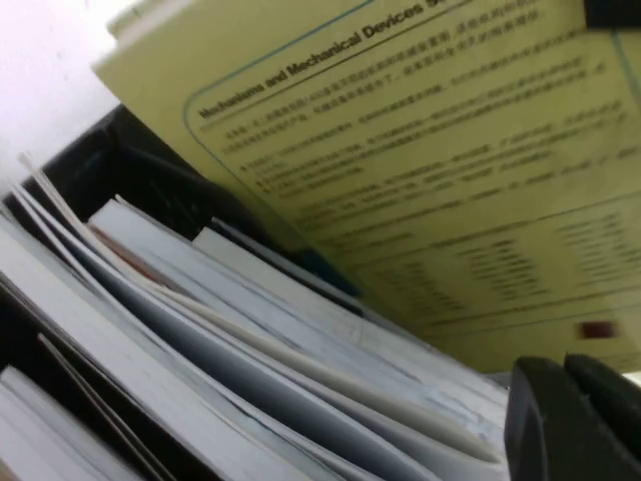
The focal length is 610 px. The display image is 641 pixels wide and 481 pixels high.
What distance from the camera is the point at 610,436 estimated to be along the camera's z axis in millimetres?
84

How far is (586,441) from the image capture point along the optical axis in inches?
3.28

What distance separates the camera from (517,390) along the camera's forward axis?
111mm

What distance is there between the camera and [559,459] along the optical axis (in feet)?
0.261

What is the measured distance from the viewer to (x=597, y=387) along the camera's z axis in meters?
0.099

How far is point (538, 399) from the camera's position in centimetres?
9.7

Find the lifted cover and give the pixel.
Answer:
(450,179)

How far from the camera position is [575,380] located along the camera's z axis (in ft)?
0.336

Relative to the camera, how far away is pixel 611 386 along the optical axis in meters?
0.099
